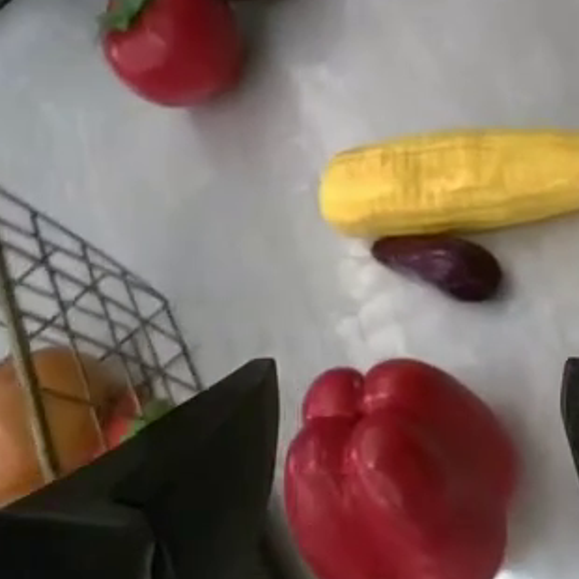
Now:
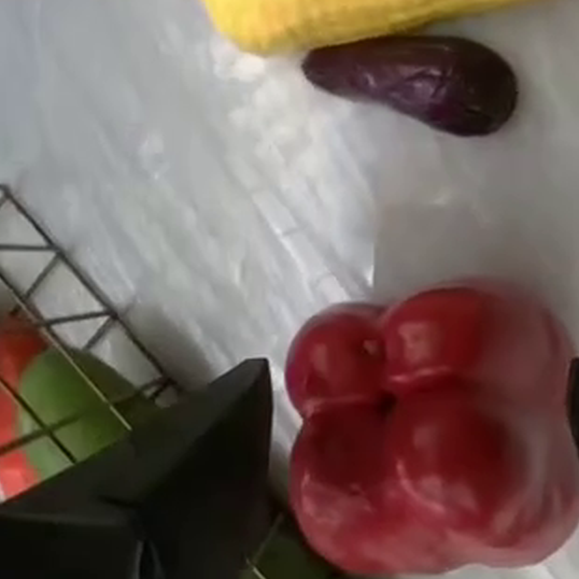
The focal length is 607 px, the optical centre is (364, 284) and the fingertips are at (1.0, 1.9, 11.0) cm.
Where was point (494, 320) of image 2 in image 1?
[439, 385]
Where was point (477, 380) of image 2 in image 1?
[418, 414]
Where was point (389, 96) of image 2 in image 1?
[417, 267]
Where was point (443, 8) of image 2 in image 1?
[456, 219]
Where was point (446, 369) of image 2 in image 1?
[397, 398]
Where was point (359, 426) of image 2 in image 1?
[337, 431]
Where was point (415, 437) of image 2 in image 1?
[369, 440]
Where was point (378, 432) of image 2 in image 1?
[347, 437]
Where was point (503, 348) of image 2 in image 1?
[441, 404]
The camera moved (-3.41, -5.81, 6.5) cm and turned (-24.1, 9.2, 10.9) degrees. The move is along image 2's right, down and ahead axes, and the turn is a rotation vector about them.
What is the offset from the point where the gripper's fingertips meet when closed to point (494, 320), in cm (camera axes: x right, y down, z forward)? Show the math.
Match in image 1: (439, 385)
Lens distortion: small
Without the rotation = (439, 385) rotated by (24.1, -9.2, -10.9) degrees = (334, 120)
Parallax in y = 120 - 320 = -200 px
Pixels from centre = 120 - 284 = -164 px
Depth = (focal length × move down - pixels from centre × move ahead) / parallax = (607 × (-5.81) - (-164) × 6.5) / (-200) = (-3526.67 - (-1066)) / (-200) = -2460.67 / (-200) = 12.3 cm
Right of the camera = (x - centre x) × depth / focal length = (494 - 364) × 12.3 / 607 = 2.6 cm
Down from the camera = (y - centre y) × depth / focal length = (320 - 284) × 12.3 / 607 = 0.7 cm
Offset = (right, down, depth) - fingertips = (2.6, 0.7, 12.3) - (1.0, 1.9, 11.0) = (1.6, -1.2, 1.3) cm
Would the fingertips close on that exact spot? no
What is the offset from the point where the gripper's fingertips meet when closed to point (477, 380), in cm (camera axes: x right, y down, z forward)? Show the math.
Match in image 1: (418, 414)
Lens distortion: small
Without the rotation = (418, 414) rotated by (24.1, -9.2, -10.9) degrees = (318, 153)
Parallax in y = 153 - 380 = -227 px
Pixels from centre = 153 - 284 = -131 px
Depth = (focal length × move down - pixels from centre × move ahead) / parallax = (607 × (-5.81) - (-131) × 6.5) / (-227) = (-3526.67 - (-851.5)) / (-227) = -2675.17 / (-227) = 11.8 cm
Right of the camera = (x - centre x) × depth / focal length = (477 - 364) × 11.8 / 607 = 2.2 cm
Down from the camera = (y - centre y) × depth / focal length = (380 - 284) × 11.8 / 607 = 1.9 cm
Offset = (right, down, depth) - fingertips = (2.2, 1.9, 11.8) - (1.0, 1.9, 11.0) = (1.2, 0.0, 0.8) cm
Would the fingertips close on that exact spot? maybe
